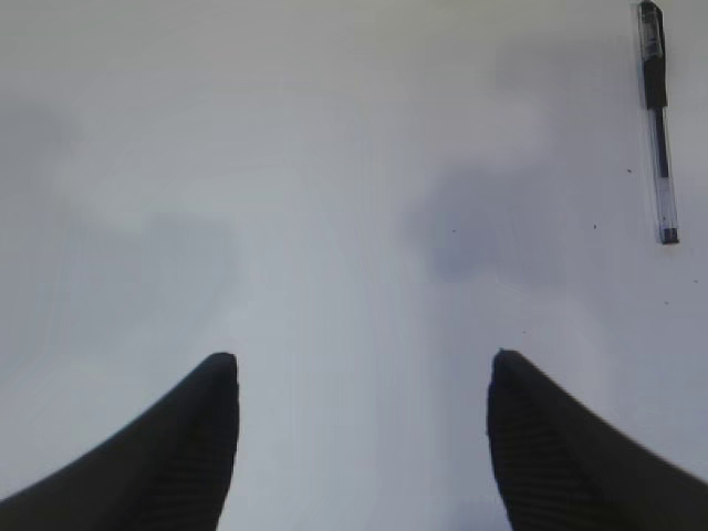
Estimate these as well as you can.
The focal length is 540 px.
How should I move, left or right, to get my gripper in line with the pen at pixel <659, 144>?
right
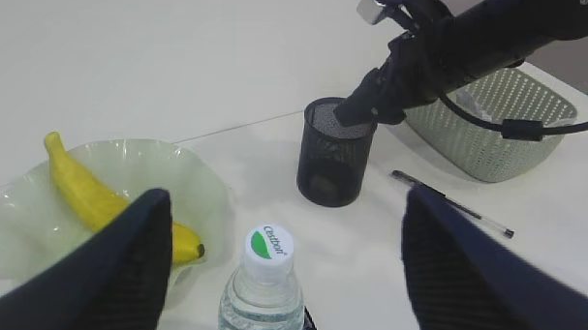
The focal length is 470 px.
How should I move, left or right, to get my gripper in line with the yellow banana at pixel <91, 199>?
left
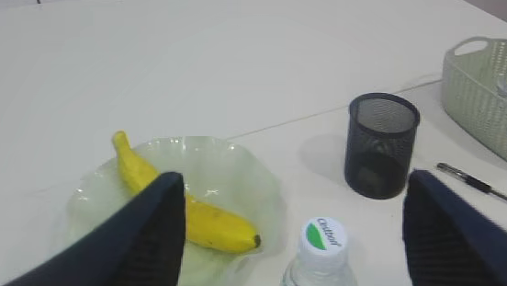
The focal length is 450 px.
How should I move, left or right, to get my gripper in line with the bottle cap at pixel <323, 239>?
right
